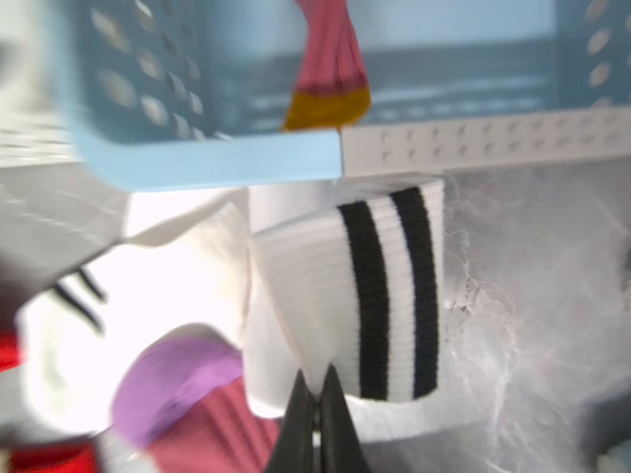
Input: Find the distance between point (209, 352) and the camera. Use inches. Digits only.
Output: 5.2
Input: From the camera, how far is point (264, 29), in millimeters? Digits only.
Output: 140
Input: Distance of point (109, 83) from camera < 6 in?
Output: Yes
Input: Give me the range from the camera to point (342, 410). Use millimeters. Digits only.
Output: 72
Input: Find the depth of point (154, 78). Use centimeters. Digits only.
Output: 8.8
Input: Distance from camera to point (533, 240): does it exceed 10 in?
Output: No
